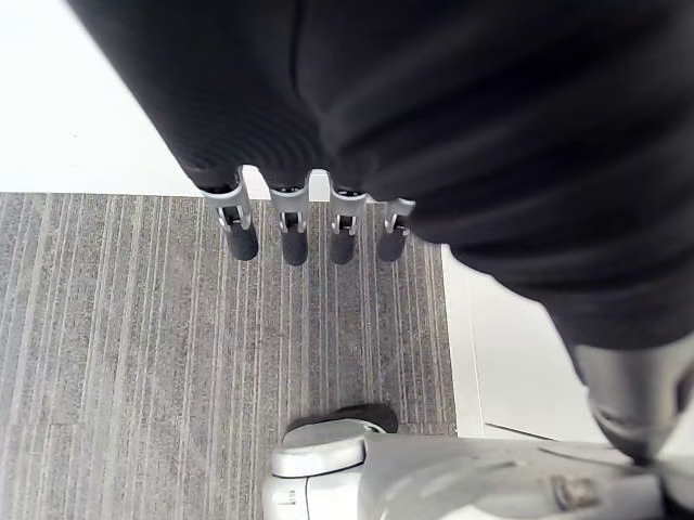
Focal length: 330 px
Measured from the camera, the farther of the surface at 383,364 and the surface at 230,204 is the surface at 383,364.
Looking through the camera, the surface at 110,431 is about 509mm away.
The segment joining the surface at 230,204 and the surface at 343,246 has a length of 79mm.
The depth at the surface at 380,317 is 586mm.
